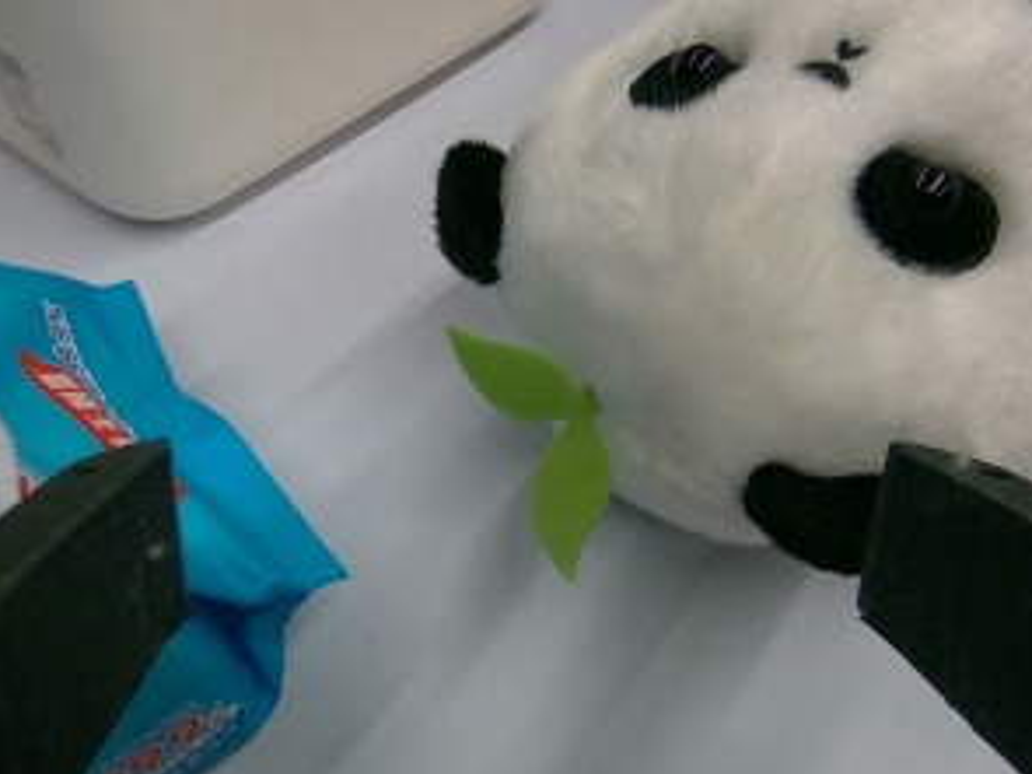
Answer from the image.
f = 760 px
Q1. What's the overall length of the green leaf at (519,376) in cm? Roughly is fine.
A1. 3 centimeters

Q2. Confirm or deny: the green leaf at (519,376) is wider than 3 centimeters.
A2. no

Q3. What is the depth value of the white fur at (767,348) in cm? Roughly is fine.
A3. 13 centimeters

